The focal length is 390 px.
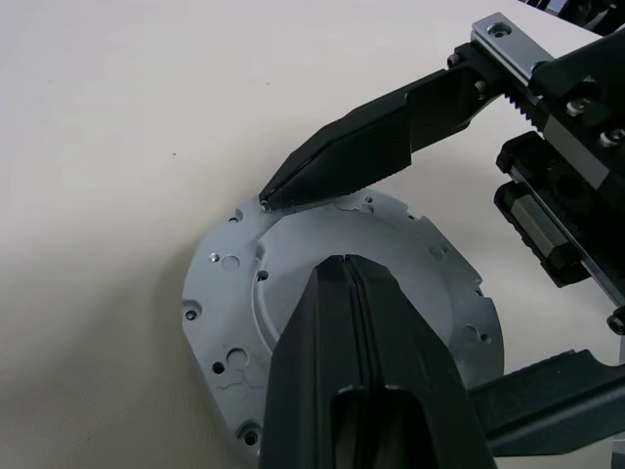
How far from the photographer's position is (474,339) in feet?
0.357

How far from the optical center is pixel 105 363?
0.371 ft

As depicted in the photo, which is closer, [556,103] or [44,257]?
[556,103]

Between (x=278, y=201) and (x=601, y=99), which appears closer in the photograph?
(x=601, y=99)

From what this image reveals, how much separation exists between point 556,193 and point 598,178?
25 mm

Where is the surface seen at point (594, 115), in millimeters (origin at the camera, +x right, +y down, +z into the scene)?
(63, -27, 84)

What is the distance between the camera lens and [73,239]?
0.133 m

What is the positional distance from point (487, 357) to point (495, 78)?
7.9 cm

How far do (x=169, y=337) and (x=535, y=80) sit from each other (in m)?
0.125

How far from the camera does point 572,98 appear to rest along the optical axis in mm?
90

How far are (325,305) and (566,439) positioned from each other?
0.172ft

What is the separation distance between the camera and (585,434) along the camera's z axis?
0.236 feet

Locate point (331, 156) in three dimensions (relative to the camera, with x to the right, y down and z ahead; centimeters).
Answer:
(0.6, -2.4, 11.6)

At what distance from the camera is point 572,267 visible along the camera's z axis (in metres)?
0.109

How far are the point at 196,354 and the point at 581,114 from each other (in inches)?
4.26

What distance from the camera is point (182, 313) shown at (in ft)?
0.338

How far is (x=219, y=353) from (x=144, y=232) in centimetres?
6.6

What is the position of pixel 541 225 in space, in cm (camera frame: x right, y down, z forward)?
(6.8, -0.4, 11.2)

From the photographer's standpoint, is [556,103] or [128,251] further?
[128,251]

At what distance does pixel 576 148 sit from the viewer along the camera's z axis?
0.088 metres

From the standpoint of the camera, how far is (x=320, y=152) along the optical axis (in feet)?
0.378
